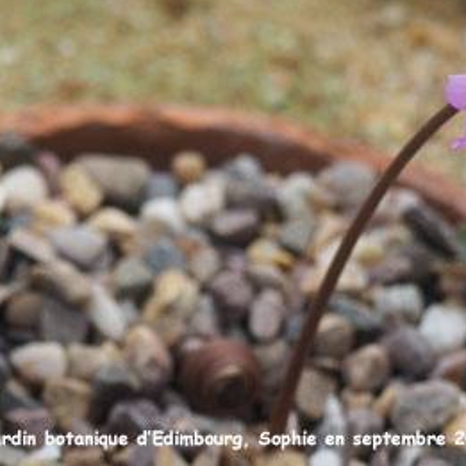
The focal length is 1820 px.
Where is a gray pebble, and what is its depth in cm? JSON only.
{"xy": [425, 406], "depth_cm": 31.6}
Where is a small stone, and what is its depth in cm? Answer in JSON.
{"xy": [116, 177], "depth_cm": 35.4}
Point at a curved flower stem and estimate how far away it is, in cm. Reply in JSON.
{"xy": [340, 265], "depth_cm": 27.4}
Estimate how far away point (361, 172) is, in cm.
35.0
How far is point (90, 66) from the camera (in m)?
0.428
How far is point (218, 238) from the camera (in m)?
0.347
